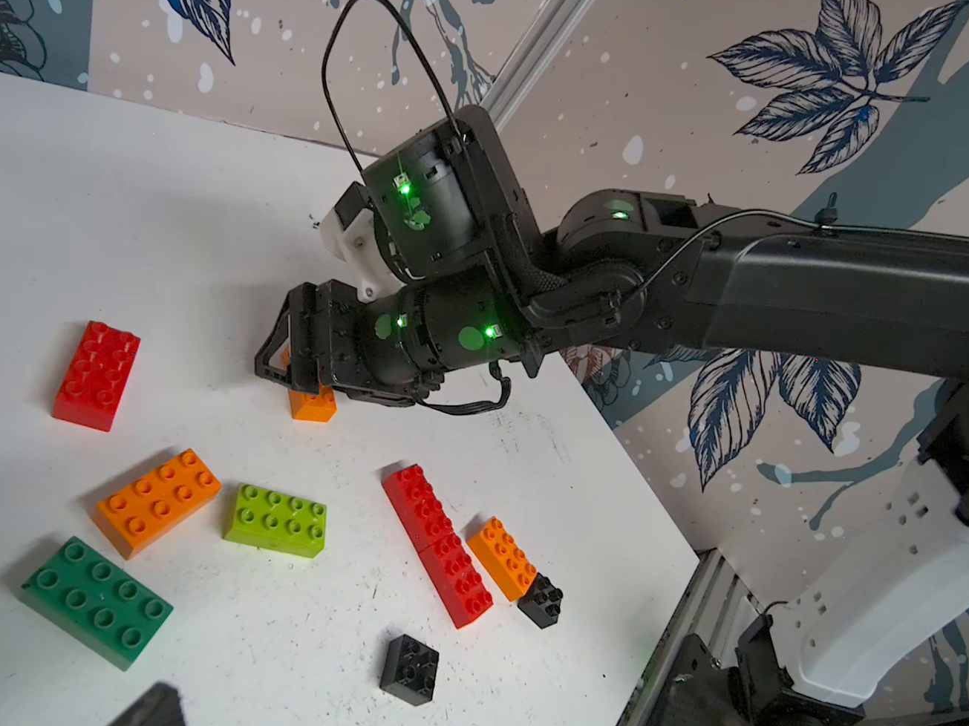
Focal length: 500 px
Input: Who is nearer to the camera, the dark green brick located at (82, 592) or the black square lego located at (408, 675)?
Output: dark green brick
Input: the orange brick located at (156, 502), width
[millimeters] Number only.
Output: 34
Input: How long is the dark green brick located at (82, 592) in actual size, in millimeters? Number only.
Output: 62
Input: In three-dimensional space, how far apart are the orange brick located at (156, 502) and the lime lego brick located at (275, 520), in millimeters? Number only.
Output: 72
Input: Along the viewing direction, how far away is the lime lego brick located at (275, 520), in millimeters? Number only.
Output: 333
